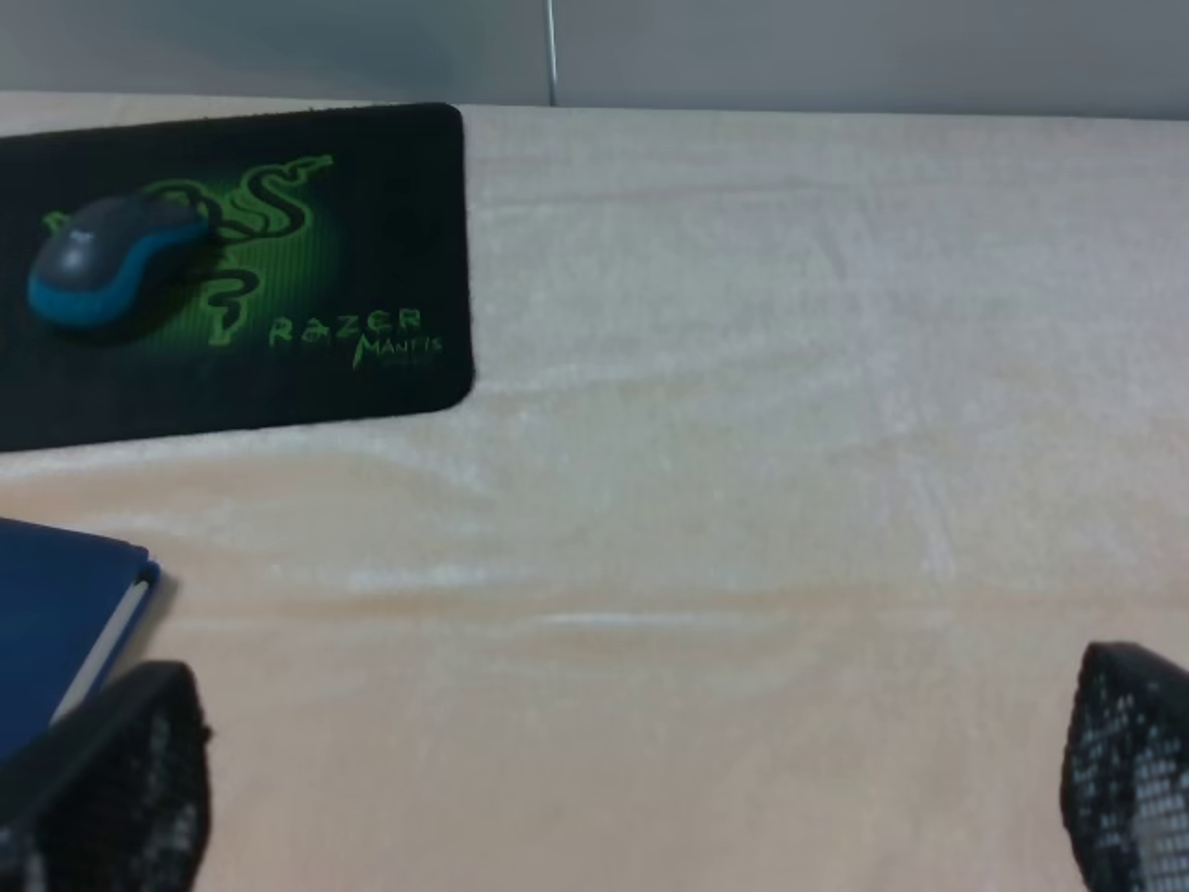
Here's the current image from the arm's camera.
Question: Left or right: which direction should I push the mouse to widen its gap from the photo's centre line?
Answer: left

Question: If the gripper ignored the item closer to the image's bottom edge, which of the notebook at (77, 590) or the mouse would it pick?
Answer: the mouse

